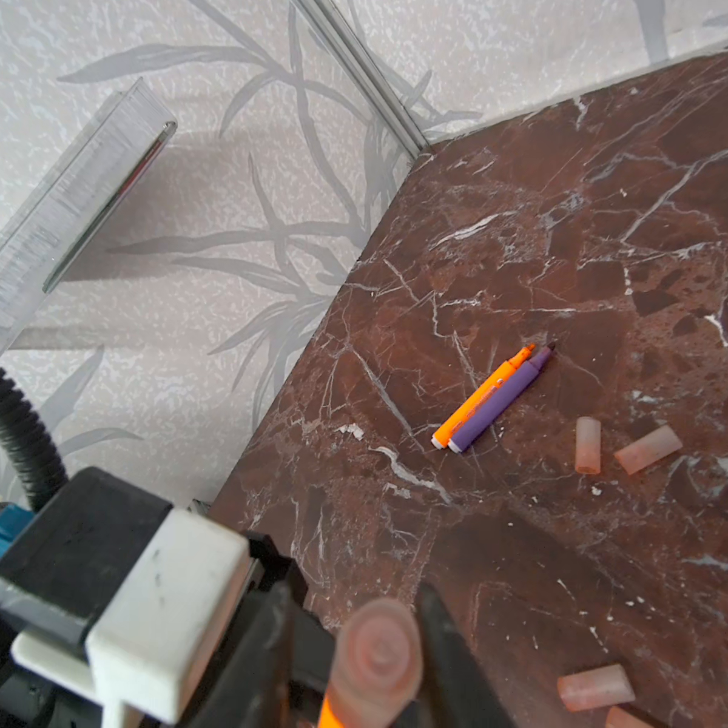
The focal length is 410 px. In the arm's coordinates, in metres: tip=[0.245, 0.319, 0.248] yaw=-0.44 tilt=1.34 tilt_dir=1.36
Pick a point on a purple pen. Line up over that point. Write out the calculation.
Purple pen: at (497, 405)
Where the gripper would land: (647, 713)
Error right in the image ≈ -0.021 m
Error up in the image ≈ 0.202 m
Image right, in the arm's axes = (cos(yaw), sin(yaw)) = (cos(-0.44), sin(-0.44)) = (0.905, -0.426)
Image up, in the arm's axes = (-sin(yaw), cos(yaw)) = (0.426, 0.905)
Move = error right × image right + error up × image up = -0.021 × (0.905, -0.426) + 0.202 × (0.426, 0.905) = (0.067, 0.192) m
Goal = tip + move = (0.245, 0.319) + (0.067, 0.192) = (0.312, 0.511) m
Distance to move = √(0.067² + 0.192²) = 0.203 m
Already lined up (within 0.02 m)? 0.203 ≥ 0.02, so no
